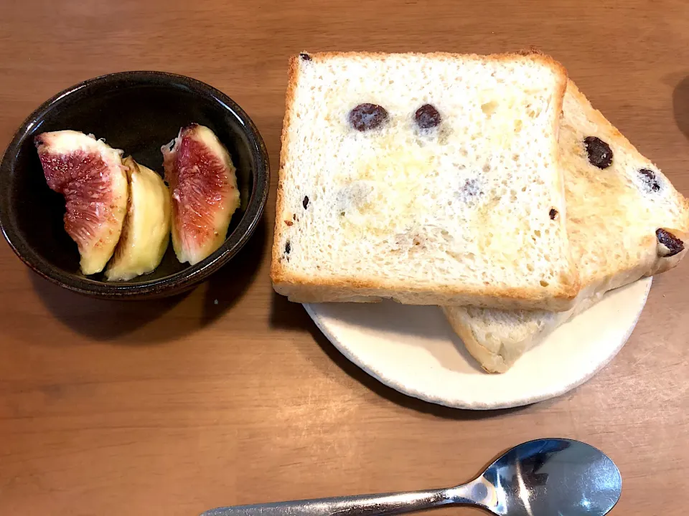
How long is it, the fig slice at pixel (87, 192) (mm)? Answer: close to 60 mm
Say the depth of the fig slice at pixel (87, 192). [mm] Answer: 302 mm or so.
